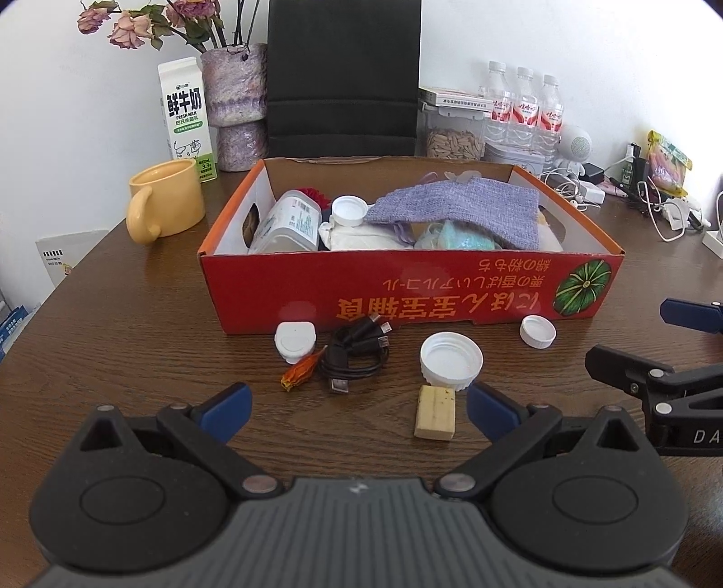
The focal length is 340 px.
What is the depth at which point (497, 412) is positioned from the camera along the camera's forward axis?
0.10m

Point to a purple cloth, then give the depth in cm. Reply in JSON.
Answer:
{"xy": [461, 204], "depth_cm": 24.3}

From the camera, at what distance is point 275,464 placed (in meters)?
0.17

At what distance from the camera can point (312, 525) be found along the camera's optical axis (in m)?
0.05

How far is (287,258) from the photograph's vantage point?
0.20m

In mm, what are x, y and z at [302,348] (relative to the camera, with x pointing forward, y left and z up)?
(217, 37, -30)

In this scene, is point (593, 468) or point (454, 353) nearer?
point (593, 468)

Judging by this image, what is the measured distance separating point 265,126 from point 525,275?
52.8 cm

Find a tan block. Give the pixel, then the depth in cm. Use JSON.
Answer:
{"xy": [435, 412], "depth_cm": 18.0}

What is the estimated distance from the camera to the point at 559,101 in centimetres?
49.7

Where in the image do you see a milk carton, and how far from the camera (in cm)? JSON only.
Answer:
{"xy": [186, 118], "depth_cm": 44.4}

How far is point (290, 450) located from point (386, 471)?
0.178 ft

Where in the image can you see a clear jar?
(289, 222)

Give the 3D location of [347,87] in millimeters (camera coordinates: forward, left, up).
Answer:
(470, 20, 348)

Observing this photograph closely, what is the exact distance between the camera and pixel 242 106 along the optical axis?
1.570 feet

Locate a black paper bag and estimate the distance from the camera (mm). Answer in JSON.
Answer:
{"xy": [344, 77], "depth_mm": 460}

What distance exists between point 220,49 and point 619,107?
83.8 centimetres

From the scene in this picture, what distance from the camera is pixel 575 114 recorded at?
0.54 meters

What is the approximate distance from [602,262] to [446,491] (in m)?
0.25

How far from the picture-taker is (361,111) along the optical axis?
0.49 metres

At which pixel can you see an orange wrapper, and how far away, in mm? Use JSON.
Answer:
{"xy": [301, 373], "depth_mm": 203}

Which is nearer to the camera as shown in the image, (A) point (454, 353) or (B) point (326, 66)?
(A) point (454, 353)

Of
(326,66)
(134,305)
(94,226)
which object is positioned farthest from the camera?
(94,226)
